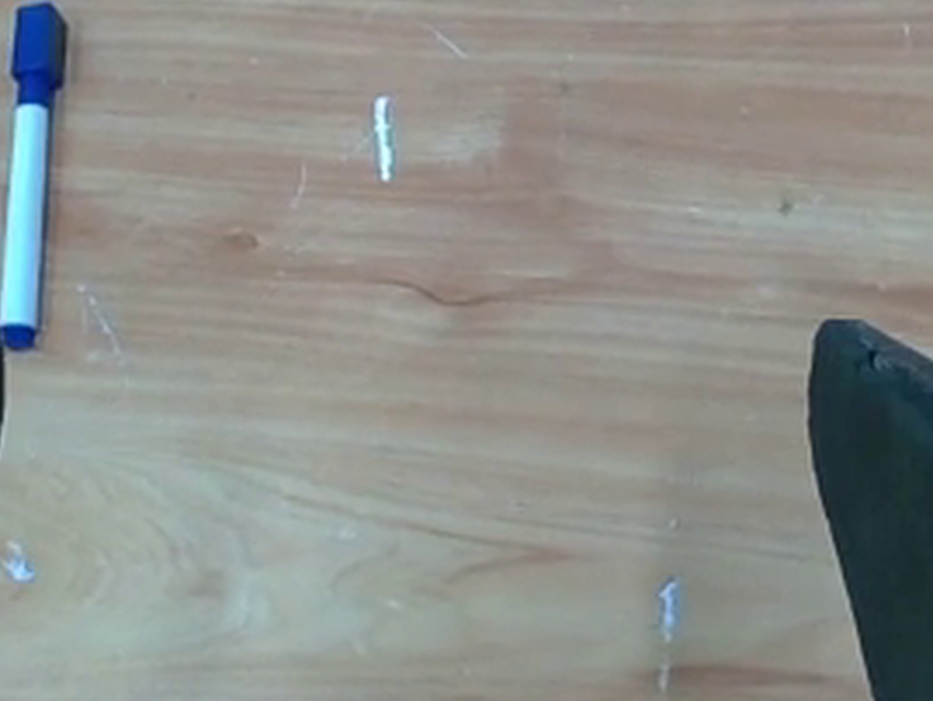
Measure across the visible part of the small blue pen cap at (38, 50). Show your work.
Actual span ≈ 2.9 cm
Endpoints: (38, 5), (38, 102)
Apparent span = 102 − 5 = 97 px
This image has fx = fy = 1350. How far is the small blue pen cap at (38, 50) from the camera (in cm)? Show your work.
Distance = focal length × actual span ÷ apparent span = 1350 × 2.9 ÷ 97 = 40.4 cm
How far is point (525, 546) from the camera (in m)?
0.315
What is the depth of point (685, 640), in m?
0.299
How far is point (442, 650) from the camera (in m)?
0.307
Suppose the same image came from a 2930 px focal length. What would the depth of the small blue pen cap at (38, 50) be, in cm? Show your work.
Distance = focal length × actual span ÷ apparent span = 2930 × 2.9 ÷ 97 = 87.6 cm
